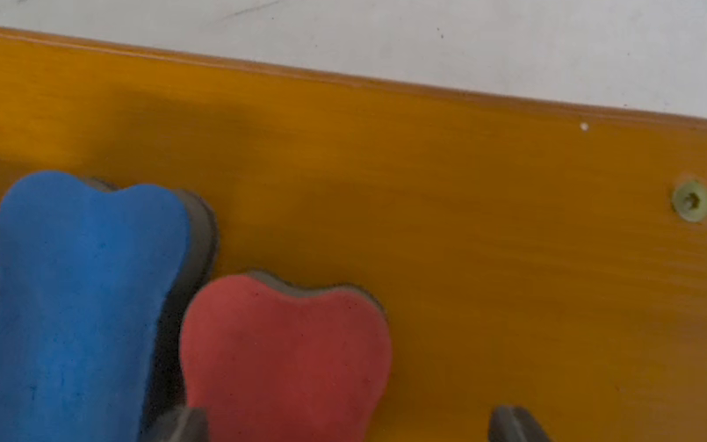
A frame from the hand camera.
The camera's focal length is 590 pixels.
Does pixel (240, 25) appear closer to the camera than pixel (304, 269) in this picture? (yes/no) no
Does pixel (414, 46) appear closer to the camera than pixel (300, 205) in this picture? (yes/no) no
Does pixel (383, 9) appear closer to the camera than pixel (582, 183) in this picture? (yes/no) no
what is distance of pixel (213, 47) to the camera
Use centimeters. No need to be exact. 27 cm
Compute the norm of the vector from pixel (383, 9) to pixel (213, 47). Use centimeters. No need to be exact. 8 cm
